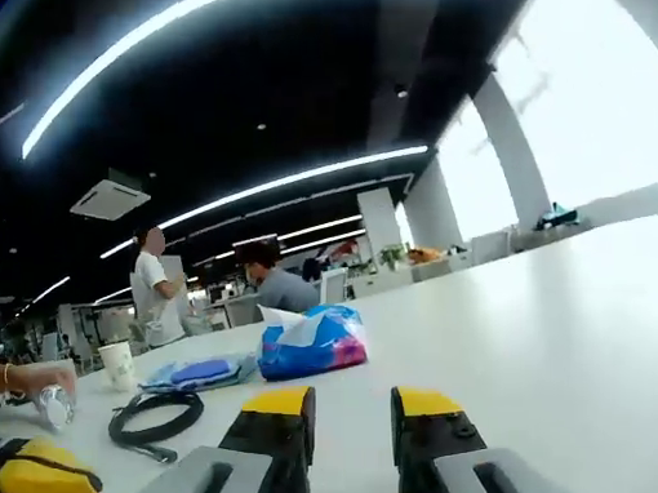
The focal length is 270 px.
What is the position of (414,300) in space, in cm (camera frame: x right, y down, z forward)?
(21.2, 13.1, 64.6)

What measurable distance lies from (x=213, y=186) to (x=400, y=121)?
2.940 m

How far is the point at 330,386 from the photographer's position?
24.8 cm

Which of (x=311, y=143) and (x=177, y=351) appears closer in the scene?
(x=177, y=351)

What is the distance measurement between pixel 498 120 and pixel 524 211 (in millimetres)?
1026

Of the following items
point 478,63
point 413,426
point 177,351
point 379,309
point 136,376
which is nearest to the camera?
point 413,426

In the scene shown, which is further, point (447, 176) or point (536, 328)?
point (447, 176)

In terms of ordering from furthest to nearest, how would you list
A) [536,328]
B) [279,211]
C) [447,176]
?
[279,211] → [447,176] → [536,328]

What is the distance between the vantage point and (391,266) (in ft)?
10.775

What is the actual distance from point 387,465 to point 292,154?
3972mm

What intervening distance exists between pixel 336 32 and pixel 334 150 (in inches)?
86.39

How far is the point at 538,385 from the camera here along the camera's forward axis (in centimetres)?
12.4

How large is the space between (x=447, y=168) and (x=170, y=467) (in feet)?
16.034

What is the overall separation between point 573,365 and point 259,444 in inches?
7.98

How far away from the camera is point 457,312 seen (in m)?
0.392

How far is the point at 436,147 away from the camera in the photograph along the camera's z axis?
438.8 centimetres

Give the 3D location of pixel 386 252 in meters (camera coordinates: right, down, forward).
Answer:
(0.741, 0.072, 3.485)

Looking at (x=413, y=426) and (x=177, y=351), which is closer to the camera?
(x=413, y=426)

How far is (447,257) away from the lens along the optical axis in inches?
119.73

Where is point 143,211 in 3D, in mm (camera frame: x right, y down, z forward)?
(-3103, -648, 3801)

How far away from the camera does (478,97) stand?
256.5cm

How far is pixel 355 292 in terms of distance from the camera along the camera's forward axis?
3128mm

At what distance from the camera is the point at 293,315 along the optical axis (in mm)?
345
